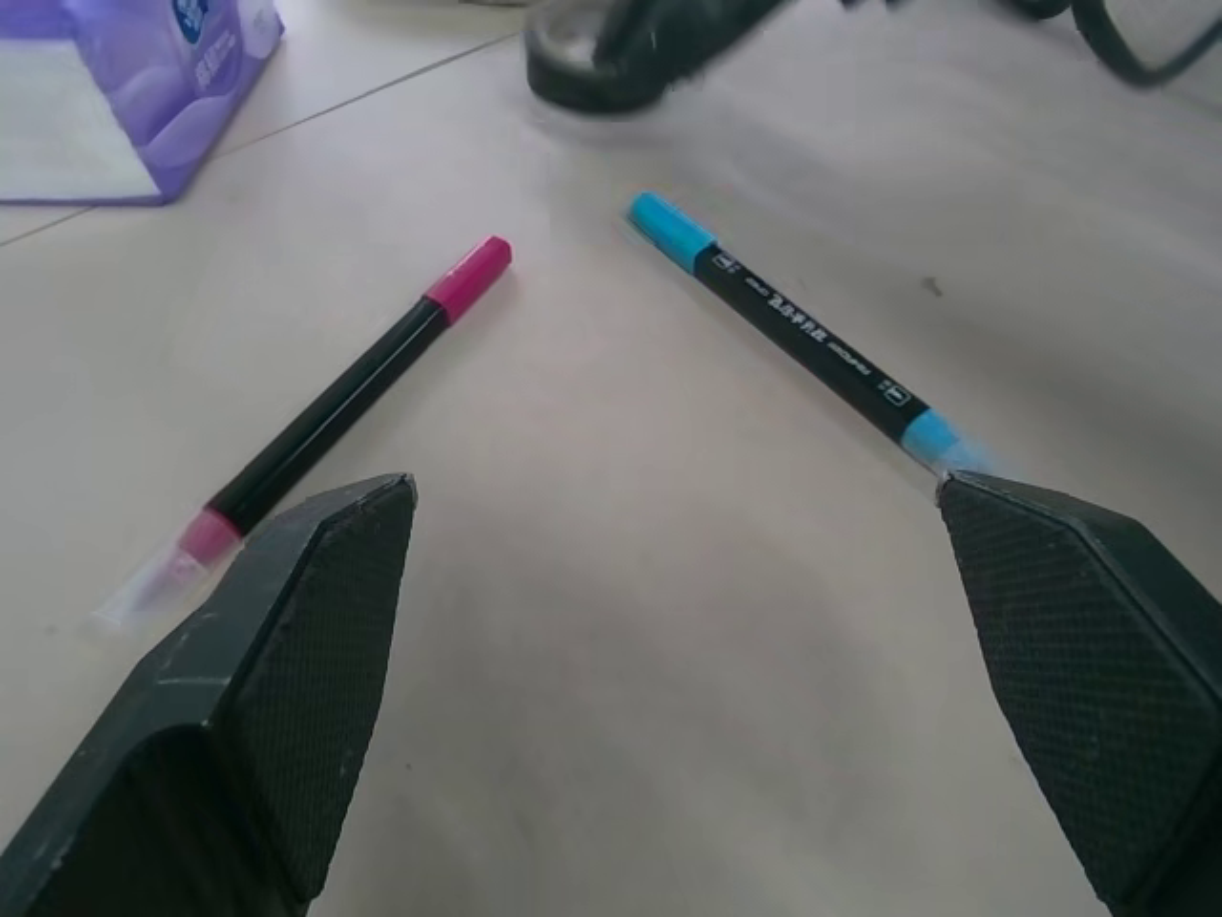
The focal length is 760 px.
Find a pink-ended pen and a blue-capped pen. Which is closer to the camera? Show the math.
Pink-ended pen: at (163, 583), depth ≈ 16.7 cm
Blue-capped pen: at (881, 400), depth ≈ 19.3 cm
Depths: 16.7 < 19.3
Closer: pink-ended pen
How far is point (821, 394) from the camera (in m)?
0.202
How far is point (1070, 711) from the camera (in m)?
0.072
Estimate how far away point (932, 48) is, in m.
0.299
